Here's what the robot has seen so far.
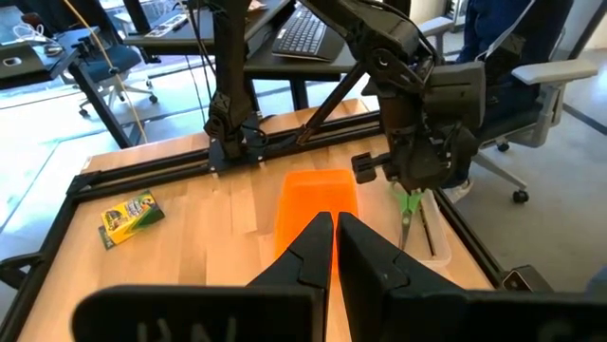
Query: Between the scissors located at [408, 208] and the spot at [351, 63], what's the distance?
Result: 1.6 feet
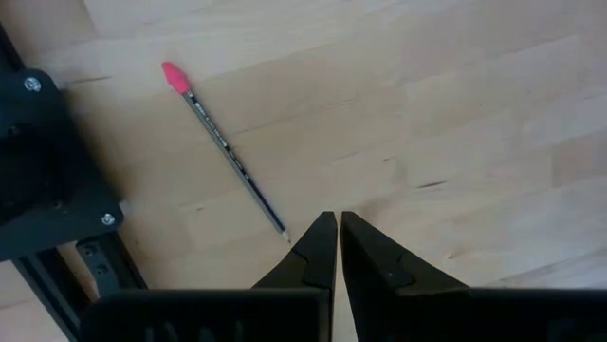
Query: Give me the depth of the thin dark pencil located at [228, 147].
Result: 0.8 feet
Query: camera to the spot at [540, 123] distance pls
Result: 0.9 feet
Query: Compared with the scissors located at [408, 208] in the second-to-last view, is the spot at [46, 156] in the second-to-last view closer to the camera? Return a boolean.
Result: false
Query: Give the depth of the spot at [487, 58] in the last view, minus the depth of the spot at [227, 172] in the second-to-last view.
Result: -1.4 feet
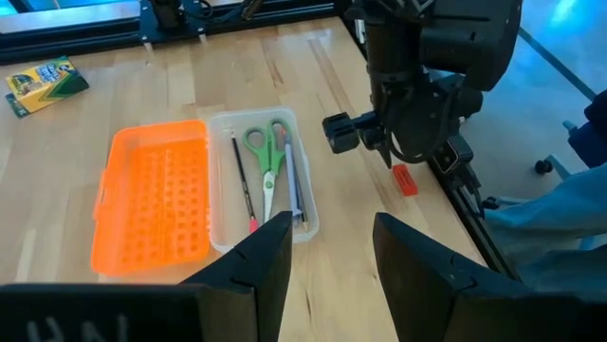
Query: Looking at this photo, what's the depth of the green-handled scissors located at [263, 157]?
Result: 1.5 feet
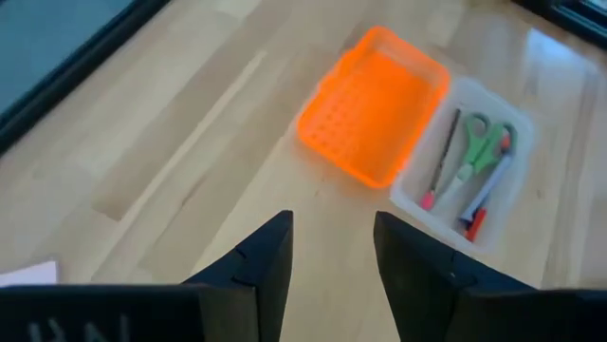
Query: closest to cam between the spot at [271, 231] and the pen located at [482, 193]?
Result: the spot at [271, 231]
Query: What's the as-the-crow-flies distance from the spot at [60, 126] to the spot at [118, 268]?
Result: 0.6 feet
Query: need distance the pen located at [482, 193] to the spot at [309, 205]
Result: 0.7 feet
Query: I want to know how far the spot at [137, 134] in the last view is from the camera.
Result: 1.2 feet
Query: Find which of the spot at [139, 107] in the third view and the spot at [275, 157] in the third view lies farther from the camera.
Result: the spot at [139, 107] in the third view
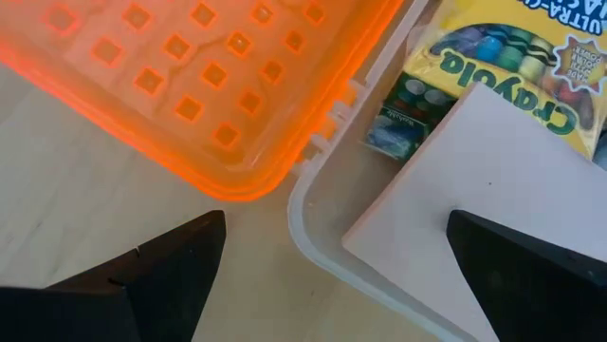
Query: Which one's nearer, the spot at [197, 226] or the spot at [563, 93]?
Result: the spot at [197, 226]
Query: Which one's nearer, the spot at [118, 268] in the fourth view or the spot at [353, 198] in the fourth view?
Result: the spot at [118, 268] in the fourth view
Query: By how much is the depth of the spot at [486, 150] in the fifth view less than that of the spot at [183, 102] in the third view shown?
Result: 1.4 feet
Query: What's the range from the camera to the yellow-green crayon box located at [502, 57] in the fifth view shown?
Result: 0.4 feet
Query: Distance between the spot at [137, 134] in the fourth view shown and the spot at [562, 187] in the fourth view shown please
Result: 1.9 feet
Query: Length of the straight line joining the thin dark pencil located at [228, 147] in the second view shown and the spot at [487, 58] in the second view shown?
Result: 0.8 feet
